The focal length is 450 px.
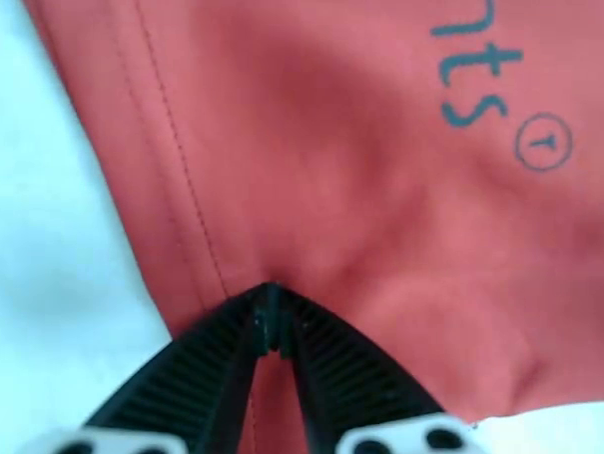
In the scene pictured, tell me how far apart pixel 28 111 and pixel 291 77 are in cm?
6.5

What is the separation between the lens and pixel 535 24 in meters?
0.127

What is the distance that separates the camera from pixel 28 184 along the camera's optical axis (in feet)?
0.381

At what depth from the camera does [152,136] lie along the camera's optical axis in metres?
0.113

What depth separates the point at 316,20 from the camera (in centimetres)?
11.3

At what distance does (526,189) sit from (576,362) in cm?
5.8

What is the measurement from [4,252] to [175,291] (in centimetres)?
4.7

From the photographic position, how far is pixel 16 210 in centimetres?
11.8

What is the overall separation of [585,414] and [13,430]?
17.9cm

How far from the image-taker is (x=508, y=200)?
5.36 inches

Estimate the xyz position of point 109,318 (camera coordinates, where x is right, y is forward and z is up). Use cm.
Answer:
(-5.5, 12.8, -2.6)

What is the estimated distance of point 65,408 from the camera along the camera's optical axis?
0.456 feet

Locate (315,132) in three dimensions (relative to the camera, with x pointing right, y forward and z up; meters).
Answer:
(0.004, 0.122, 0.025)

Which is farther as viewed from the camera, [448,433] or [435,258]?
[435,258]

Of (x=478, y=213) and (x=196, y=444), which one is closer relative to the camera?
(x=196, y=444)

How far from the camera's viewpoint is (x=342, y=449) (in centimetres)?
7.2

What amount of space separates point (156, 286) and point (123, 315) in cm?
1.5

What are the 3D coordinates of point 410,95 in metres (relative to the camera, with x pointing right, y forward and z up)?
(0.029, 0.123, 0.036)

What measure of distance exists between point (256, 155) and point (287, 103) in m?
0.016

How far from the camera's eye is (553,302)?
0.475 feet

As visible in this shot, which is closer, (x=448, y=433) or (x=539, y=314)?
(x=448, y=433)
